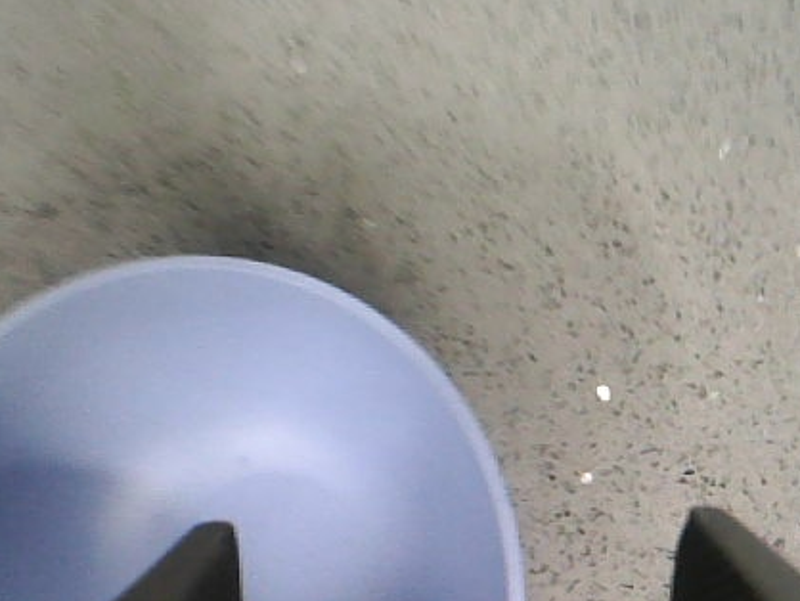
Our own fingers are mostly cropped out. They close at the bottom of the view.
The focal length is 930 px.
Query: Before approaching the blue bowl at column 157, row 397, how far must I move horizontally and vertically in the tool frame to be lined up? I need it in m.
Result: It's 0.08 meters to the left and 0.04 meters down.
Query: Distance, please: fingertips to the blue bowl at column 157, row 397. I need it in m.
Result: It measures 0.16 meters.
